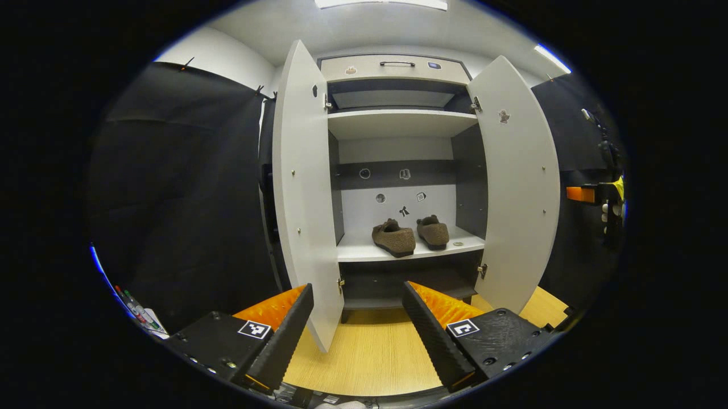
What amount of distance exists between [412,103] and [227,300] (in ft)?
4.569

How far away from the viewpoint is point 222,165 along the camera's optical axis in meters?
0.686

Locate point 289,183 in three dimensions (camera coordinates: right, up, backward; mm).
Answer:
(-103, 37, -239)

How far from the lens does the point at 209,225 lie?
0.616m

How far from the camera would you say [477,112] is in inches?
16.25

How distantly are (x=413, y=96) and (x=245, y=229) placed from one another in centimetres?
109.5

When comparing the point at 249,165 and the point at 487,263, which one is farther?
the point at 249,165

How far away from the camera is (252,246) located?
0.888 meters

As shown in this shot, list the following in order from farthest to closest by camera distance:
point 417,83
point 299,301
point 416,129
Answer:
point 416,129 > point 417,83 > point 299,301

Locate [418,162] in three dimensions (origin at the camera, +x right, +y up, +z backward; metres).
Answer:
(0.233, 0.217, -0.726)

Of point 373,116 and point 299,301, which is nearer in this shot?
point 299,301

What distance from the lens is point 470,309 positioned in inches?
3.31

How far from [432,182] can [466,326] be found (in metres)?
0.741

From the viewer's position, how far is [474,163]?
524 mm

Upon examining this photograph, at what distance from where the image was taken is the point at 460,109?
51.1 centimetres

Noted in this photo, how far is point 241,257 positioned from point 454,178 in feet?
3.815

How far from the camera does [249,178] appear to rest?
88.6 cm

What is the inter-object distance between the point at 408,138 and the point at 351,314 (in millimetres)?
845

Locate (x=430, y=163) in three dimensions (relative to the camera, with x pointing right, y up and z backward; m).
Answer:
(0.287, 0.212, -0.725)

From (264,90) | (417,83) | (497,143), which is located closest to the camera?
(497,143)

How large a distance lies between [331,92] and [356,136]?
0.228m

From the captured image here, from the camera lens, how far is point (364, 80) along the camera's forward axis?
0.447 m
